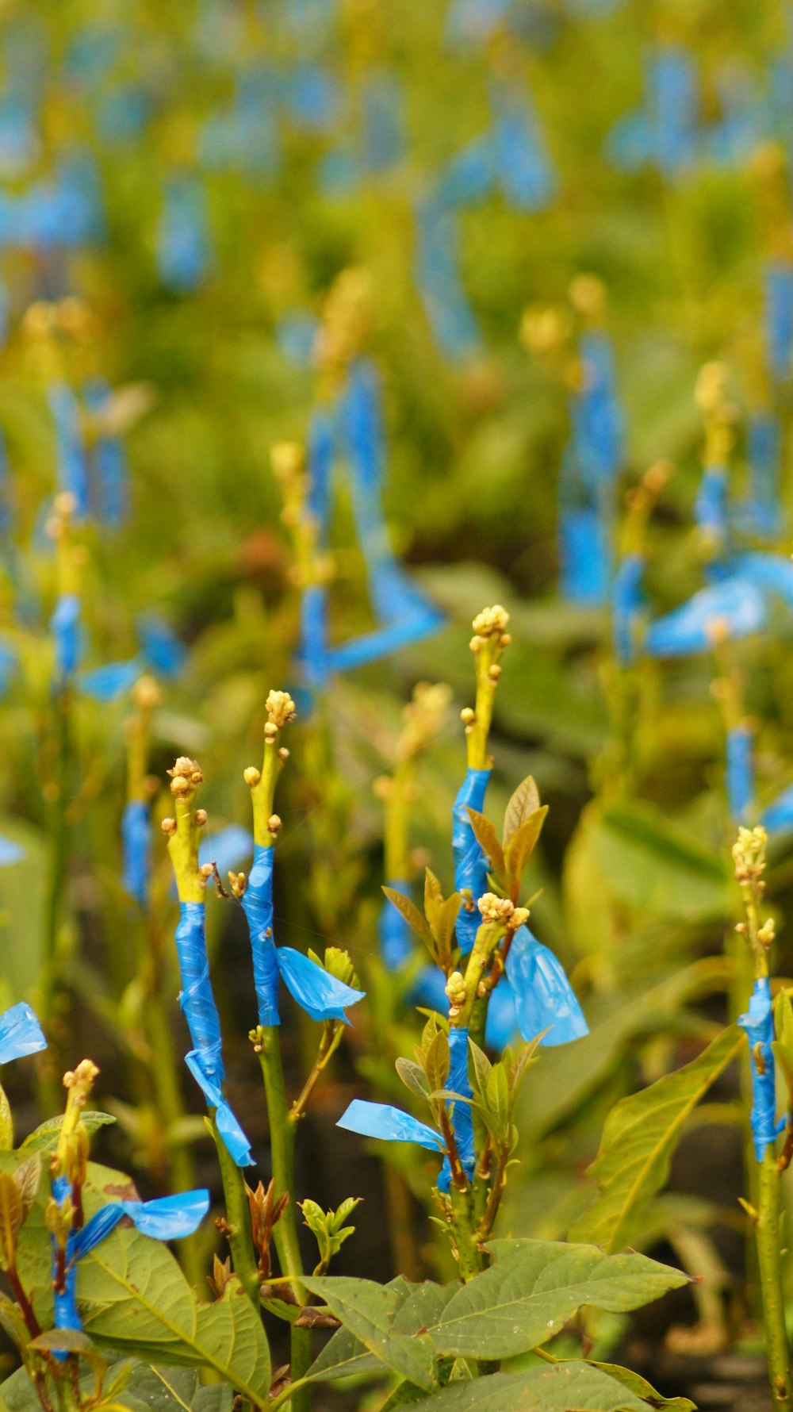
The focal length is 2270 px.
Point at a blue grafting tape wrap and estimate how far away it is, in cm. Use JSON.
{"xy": [204, 1026], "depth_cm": 63.0}
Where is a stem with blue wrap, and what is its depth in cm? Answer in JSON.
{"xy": [209, 1018], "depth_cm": 63.0}
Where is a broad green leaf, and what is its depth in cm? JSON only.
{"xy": [543, 1296], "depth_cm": 62.3}
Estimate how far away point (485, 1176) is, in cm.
66.5
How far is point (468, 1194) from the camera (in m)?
0.655
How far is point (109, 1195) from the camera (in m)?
0.634
